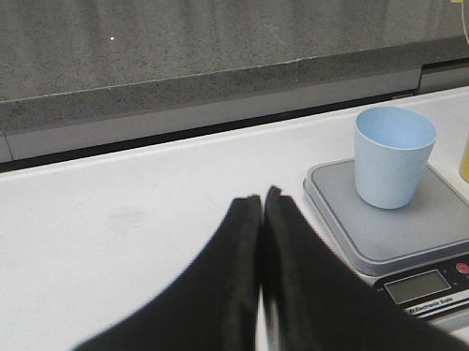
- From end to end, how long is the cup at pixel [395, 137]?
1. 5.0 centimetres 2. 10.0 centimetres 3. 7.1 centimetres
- 2.
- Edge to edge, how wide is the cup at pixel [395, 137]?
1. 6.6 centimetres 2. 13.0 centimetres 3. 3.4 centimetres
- 1.
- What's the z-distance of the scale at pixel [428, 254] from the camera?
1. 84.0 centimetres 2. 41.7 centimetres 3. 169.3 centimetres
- 2.
